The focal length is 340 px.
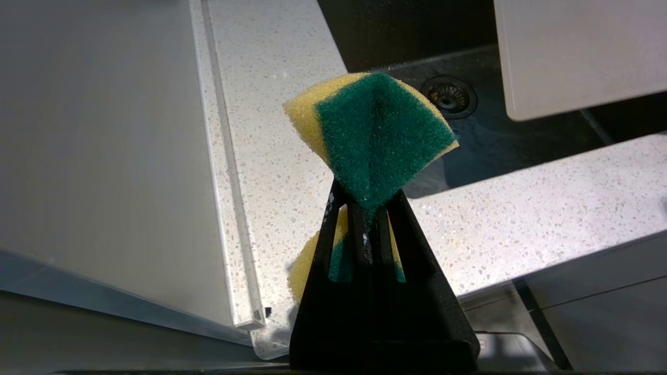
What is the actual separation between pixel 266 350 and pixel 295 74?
0.318 meters

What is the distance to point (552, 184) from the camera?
34.1cm

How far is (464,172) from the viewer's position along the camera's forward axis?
1.990 ft

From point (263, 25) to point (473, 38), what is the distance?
0.479m

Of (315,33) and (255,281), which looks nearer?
(255,281)

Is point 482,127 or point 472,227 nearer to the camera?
point 472,227

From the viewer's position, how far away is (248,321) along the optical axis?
0.279 meters

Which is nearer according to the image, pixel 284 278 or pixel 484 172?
pixel 284 278

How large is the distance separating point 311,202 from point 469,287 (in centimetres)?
16.5

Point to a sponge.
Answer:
(373,135)

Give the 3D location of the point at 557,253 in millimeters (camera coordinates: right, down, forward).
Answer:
(207, 56, 310)

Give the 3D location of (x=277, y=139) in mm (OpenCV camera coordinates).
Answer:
(-62, -60, 383)

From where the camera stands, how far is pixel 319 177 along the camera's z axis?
357 mm

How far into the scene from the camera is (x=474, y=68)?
736 millimetres

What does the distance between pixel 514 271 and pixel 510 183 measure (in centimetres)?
9.0

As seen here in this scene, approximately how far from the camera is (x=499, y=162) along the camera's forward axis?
0.621 meters

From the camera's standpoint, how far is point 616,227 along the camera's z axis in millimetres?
319

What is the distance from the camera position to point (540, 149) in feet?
2.088
